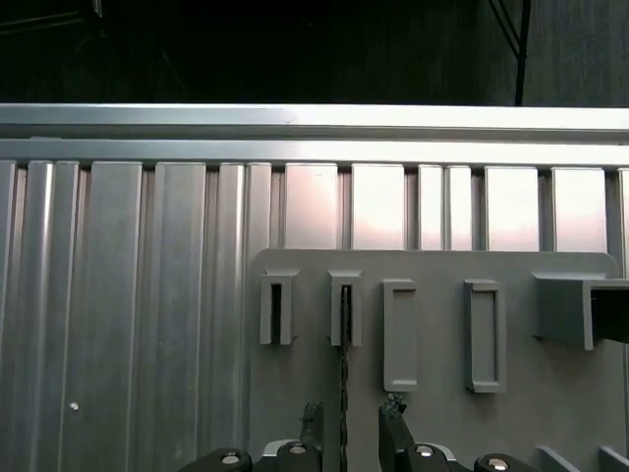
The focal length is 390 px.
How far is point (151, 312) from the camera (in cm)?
22.8
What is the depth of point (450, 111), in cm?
23.3
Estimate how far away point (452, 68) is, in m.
1.037
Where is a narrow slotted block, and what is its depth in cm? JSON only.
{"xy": [486, 320], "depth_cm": 21.1}
